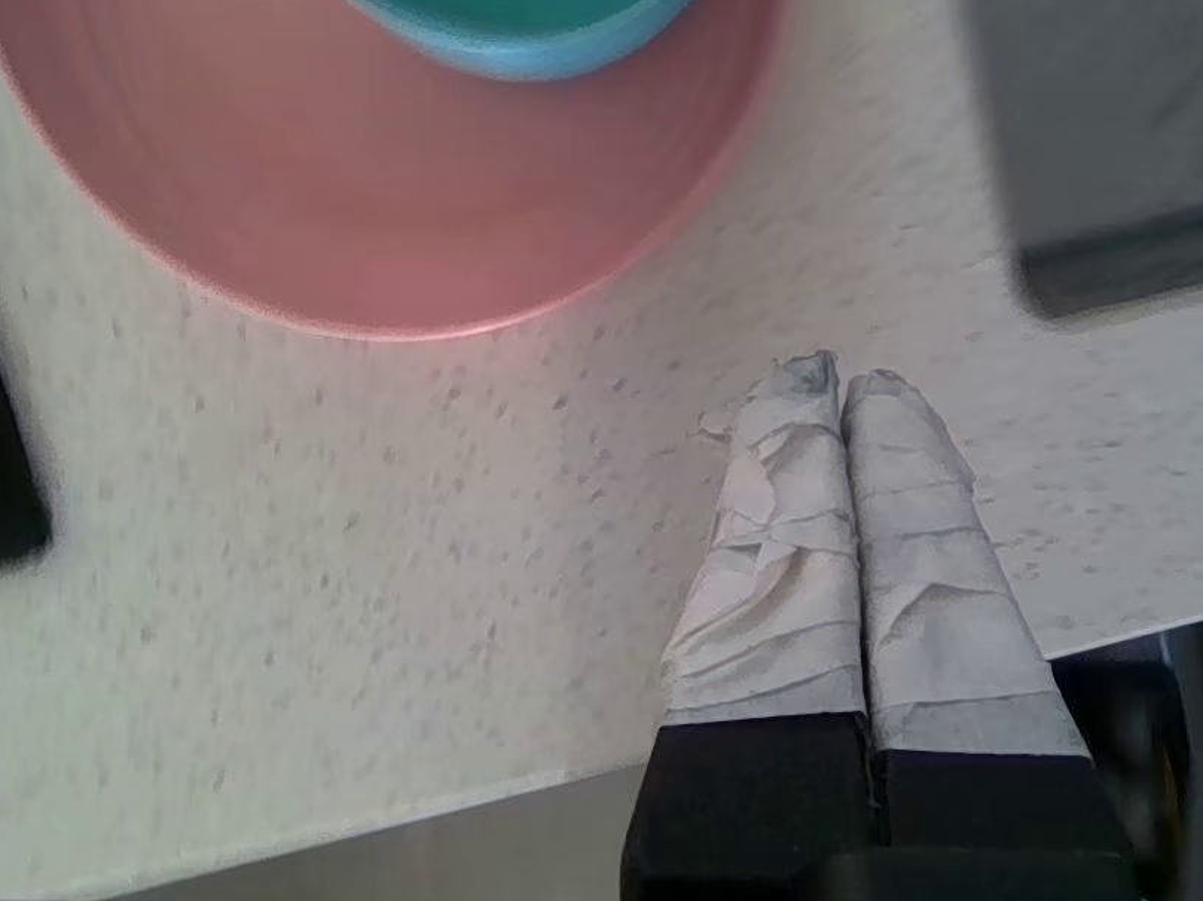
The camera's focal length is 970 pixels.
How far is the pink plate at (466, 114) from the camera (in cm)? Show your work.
Real span: about 18.3 cm
Edges: (31, 114), (751, 114)
Span in pixels = 751 - 31 = 720 px
Distance = focal length * real span / span in pixels = 970 * 18.3 / 720 = 24.7 cm
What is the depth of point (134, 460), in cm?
28.5
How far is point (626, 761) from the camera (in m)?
0.31
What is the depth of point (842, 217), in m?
0.29
